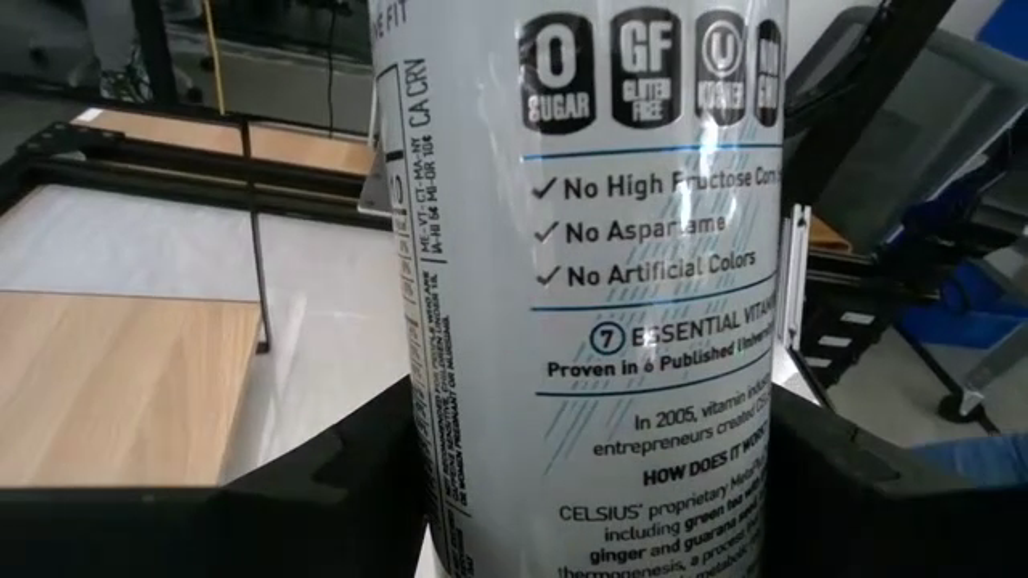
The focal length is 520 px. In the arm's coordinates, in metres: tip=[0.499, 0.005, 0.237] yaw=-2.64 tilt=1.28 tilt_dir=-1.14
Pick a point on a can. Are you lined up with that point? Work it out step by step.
Can: pixel (580, 113)
Spot straight below the gripper: below the picture
Offset right in the picture ≈ -0.018 m
Offset up in the picture ≈ -0.021 m (measured parallel to the ground, though from here the point appears above the landing spot)
Picture right, in the arm's axes = (cos(yaw), sin(yaw)) = (cos(-2.64), sin(-2.64)) = (-0.877, -0.481)
Picture up, in the arm's axes = (-sin(yaw), cos(yaw)) = (0.481, -0.877)
Move = offset right × picture right + offset up × picture up = -0.018 × (-0.877, -0.481) + (-0.021) × (0.481, -0.877) = (0.006, 0.027) m
Goal = tip + move = (0.499, 0.005) + (0.006, 0.027) = (0.505, 0.032) m
Distance to move = √(0.006² + 0.027²) = 0.028 m
Lined up (within 0.02 m)? 0.028 ≥ 0.02, so no
